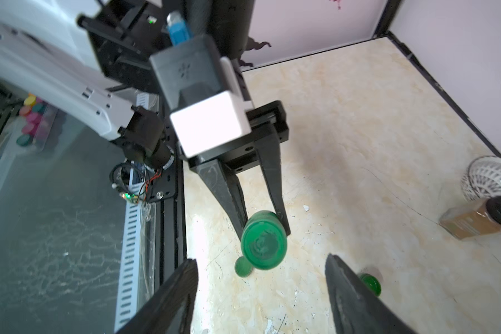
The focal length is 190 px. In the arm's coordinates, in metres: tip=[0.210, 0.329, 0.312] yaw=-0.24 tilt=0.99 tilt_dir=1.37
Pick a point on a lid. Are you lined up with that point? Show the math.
Lid: at (263, 246)
Spot straight below the gripper: (264, 270)
Error right in the image ≈ 0.000 m
Error up in the image ≈ 0.013 m
Image right, in the arm's axes = (cos(yaw), sin(yaw)) = (cos(-0.24), sin(-0.24)) = (0.971, -0.238)
Image up, in the arm's axes = (-sin(yaw), cos(yaw)) = (0.238, 0.971)
Move = error right × image right + error up × image up = 0.000 × (0.971, -0.238) + 0.013 × (0.238, 0.971) = (0.003, 0.013) m
Target = tip + move = (0.210, 0.329) + (0.003, 0.013) = (0.213, 0.342) m
Distance to move = √(0.003² + 0.013²) = 0.013 m
Lined up (within 0.02 m)? 0.013 < 0.02, so yes
